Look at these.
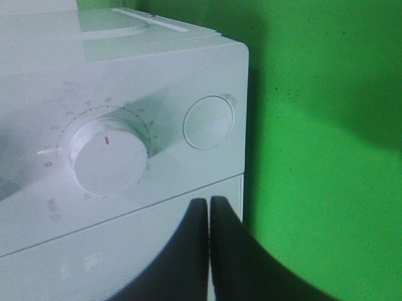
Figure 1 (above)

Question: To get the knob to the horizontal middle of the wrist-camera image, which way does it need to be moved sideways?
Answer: right

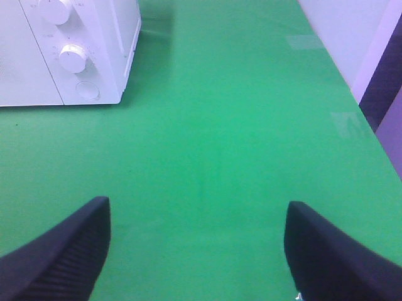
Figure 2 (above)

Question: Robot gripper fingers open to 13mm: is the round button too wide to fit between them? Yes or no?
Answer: yes

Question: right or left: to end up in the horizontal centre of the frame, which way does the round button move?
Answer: right

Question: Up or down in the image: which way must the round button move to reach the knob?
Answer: up

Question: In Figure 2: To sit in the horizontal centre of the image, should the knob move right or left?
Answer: right

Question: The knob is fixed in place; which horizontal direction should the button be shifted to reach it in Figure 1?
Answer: left

